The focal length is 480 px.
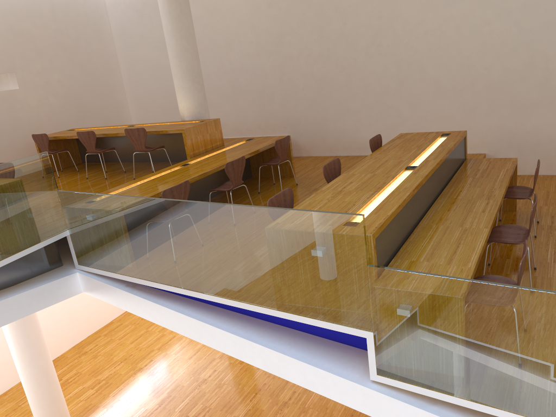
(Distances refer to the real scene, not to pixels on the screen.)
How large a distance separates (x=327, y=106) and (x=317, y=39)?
40.9 inches

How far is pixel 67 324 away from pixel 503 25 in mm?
8572

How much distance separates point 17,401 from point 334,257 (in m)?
7.06

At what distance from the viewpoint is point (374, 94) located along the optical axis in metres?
7.29

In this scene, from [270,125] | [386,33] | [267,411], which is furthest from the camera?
[270,125]

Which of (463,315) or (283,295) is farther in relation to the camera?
(283,295)

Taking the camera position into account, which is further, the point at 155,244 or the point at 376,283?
the point at 155,244

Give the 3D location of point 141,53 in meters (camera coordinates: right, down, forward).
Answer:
(-2.64, -2.99, 9.30)

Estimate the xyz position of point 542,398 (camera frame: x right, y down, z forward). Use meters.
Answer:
(1.37, 0.98, 2.50)

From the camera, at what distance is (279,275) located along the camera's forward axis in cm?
328

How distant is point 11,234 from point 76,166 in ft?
14.1

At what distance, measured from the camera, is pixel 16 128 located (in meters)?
7.93

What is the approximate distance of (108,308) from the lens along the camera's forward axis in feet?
31.8

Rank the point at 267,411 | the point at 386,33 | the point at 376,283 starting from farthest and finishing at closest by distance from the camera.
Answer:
the point at 386,33 > the point at 267,411 > the point at 376,283

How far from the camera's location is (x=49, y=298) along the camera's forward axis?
176 inches

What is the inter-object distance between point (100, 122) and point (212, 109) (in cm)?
229

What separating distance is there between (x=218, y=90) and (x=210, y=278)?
569 centimetres

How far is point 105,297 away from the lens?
4614 mm

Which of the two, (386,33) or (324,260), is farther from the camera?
(386,33)

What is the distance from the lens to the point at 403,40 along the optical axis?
683 cm

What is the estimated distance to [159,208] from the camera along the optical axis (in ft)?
12.4

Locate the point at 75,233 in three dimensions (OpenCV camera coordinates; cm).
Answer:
(-195, 24, 463)

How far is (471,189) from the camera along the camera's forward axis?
4.43 meters
